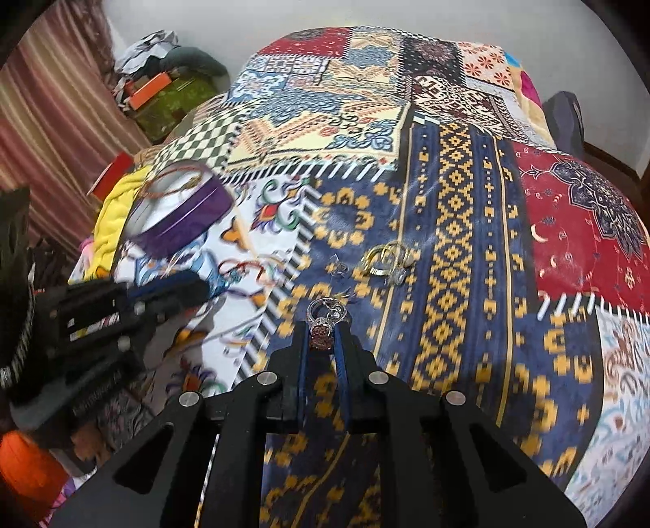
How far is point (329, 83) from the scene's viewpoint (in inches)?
16.50

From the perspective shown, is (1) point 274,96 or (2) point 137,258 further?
(1) point 274,96

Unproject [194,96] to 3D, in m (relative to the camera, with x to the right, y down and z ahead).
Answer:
(-0.802, -1.125, 1.212)

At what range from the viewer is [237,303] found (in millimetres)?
158

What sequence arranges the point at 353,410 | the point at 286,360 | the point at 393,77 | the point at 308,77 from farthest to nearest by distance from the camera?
the point at 308,77 → the point at 393,77 → the point at 286,360 → the point at 353,410

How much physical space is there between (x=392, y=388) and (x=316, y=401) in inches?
2.52

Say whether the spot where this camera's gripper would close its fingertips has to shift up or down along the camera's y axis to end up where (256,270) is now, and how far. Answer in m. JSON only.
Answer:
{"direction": "up", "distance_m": 0.035}

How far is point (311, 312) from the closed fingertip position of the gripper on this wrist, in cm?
1.4

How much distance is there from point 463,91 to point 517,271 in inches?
18.61

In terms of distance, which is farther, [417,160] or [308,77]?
[308,77]

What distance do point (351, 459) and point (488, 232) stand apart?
0.498ft

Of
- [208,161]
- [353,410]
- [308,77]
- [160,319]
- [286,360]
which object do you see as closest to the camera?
[353,410]

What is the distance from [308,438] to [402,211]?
0.15 metres

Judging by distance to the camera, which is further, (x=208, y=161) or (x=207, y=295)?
(x=208, y=161)

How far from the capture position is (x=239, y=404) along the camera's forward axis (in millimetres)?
66

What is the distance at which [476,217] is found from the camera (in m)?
0.14

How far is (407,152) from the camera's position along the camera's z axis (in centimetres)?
15.8

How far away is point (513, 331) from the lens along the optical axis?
8.8 centimetres

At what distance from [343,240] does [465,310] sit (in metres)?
0.09

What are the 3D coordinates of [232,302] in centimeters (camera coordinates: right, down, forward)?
(-5.6, 2.2, 15.9)

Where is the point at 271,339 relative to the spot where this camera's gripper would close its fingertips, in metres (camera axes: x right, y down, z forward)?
(-0.027, 0.005, 0.013)

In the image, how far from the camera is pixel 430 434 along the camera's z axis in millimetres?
63

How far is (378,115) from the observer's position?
197 millimetres

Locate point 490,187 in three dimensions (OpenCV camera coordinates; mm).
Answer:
(120, -56, 136)

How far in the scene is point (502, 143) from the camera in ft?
0.46

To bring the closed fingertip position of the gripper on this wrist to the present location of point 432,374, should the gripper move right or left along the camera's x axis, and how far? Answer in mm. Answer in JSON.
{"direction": "right", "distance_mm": 54}

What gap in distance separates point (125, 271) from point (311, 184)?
0.649 feet
